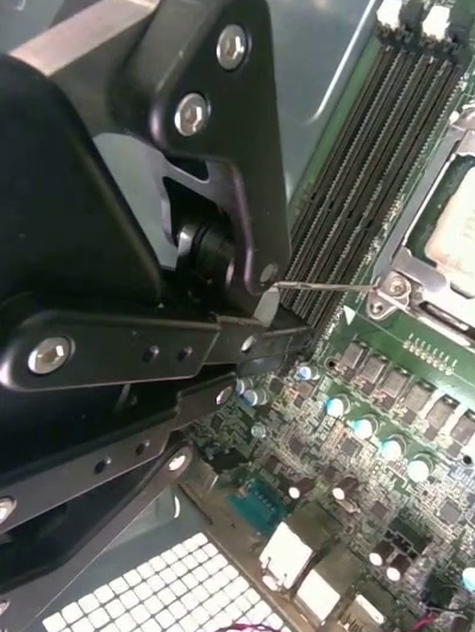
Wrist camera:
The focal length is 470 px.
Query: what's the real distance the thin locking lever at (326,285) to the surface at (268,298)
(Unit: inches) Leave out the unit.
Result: 3.5
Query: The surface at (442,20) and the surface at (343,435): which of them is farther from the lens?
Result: surface at (343,435)
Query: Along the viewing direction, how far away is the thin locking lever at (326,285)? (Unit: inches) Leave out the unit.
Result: 8.1
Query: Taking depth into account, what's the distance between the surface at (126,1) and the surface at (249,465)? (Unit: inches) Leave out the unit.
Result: 8.2
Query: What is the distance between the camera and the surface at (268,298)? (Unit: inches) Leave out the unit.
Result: 4.9
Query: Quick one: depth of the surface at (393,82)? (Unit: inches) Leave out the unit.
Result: 7.5
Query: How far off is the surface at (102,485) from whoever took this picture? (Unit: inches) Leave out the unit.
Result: 4.0
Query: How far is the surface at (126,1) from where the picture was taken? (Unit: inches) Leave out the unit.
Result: 2.7
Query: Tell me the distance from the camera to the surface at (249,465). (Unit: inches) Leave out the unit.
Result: 9.3
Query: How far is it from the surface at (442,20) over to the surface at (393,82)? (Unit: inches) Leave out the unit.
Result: 1.1
